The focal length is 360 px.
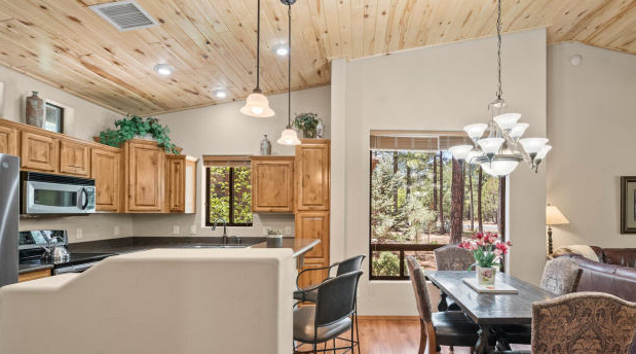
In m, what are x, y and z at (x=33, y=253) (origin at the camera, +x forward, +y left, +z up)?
(3.76, 2.61, -0.74)

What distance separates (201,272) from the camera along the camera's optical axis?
1056 millimetres

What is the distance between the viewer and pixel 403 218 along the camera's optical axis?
461 cm

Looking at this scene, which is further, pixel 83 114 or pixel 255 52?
pixel 83 114

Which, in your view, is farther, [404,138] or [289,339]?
[404,138]

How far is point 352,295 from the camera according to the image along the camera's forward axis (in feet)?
6.95

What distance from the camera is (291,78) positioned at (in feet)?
16.0

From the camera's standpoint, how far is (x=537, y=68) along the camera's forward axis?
4305 millimetres

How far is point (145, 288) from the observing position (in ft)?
3.53

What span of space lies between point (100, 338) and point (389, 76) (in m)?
4.17

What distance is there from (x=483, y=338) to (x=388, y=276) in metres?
2.38

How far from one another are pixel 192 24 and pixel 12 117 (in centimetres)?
199

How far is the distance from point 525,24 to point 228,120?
398cm

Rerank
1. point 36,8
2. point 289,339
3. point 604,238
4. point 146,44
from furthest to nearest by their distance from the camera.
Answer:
point 604,238, point 146,44, point 36,8, point 289,339

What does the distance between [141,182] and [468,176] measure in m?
4.02

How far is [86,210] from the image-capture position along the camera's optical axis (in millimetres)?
4113

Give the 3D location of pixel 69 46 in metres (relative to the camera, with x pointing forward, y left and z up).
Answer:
(3.48, 2.03, 1.06)

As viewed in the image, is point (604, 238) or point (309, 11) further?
point (604, 238)

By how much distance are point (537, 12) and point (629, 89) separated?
81.7 inches

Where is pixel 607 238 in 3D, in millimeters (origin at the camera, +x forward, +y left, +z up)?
(4427, -3961, -827)

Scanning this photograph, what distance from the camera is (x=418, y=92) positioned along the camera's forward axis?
14.9ft

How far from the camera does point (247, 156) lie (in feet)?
17.2

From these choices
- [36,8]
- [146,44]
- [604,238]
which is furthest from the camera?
[604,238]
